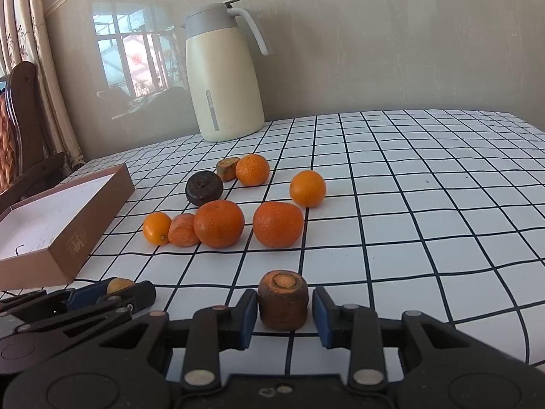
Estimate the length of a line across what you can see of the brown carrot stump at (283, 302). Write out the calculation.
True size ≈ 3.3 cm
Opposite edges: (283, 270), (283, 331)
Size in the image = 331 - 270 = 61 px
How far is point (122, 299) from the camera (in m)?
0.159
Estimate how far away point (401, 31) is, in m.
0.465
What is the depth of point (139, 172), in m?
0.475
